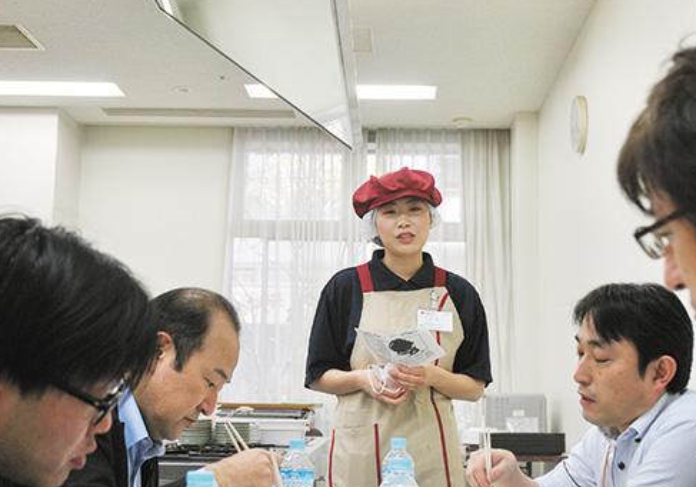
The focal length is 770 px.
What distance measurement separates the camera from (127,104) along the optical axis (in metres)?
5.52

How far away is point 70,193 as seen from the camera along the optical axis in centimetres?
588

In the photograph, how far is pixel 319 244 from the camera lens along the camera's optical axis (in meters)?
5.80

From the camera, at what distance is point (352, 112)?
2.33 m

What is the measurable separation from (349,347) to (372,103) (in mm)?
3242

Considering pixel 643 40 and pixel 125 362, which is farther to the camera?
pixel 643 40

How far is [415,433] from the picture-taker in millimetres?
2253

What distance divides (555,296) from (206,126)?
2984mm

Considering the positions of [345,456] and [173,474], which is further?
[173,474]

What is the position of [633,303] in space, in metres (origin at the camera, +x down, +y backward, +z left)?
(0.12, -1.54, -0.58)

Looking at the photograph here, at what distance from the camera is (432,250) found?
225 inches

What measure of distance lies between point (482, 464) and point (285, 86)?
1.13 meters

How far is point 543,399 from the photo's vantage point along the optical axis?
471 cm

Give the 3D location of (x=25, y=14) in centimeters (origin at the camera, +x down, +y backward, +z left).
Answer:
(-119, -405, 168)

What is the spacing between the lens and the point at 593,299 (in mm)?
1613

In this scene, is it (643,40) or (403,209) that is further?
(643,40)

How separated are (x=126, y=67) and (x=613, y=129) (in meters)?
2.95

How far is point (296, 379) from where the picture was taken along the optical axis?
565 centimetres

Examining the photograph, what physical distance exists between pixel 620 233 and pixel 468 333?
117cm

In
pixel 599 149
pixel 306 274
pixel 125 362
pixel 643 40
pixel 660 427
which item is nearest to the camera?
pixel 125 362

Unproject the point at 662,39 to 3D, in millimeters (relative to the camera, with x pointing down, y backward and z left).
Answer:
(-747, -2794, -1150)

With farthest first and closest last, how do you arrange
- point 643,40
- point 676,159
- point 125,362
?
1. point 643,40
2. point 125,362
3. point 676,159

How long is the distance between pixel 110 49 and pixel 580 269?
293 centimetres
